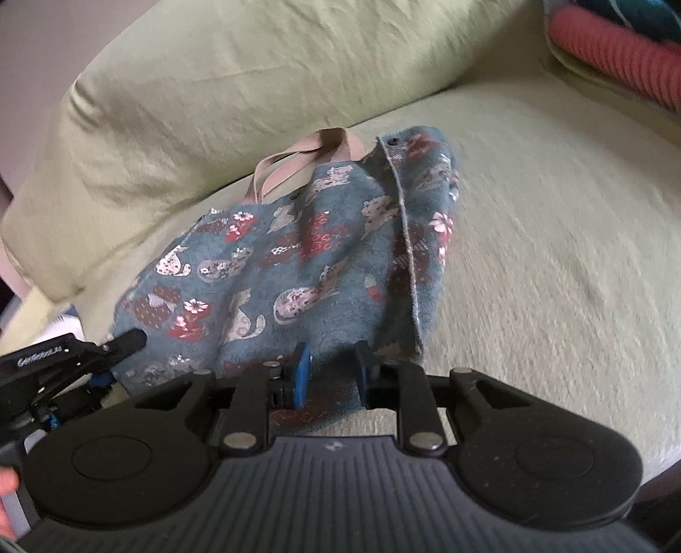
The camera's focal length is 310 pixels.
Operator: What depth would a depth sensor at the camera report for the point at <549, 420>, in centimeters?
Robot: 5.6 centimetres
Operator: I need to know: is the point at <287, 49> over 30 centimetres from the camera?
Robot: yes
Operator: Check whether the distance from the camera to the point at <367, 104> is below 100 centimetres.
Robot: yes
Operator: The point at <297, 35> is it farther from camera than the point at <326, 391>?
Robot: yes
Operator: Please report the distance between the lens and the point at <227, 84>. I need it in centimeters.
Robot: 47.4 centimetres
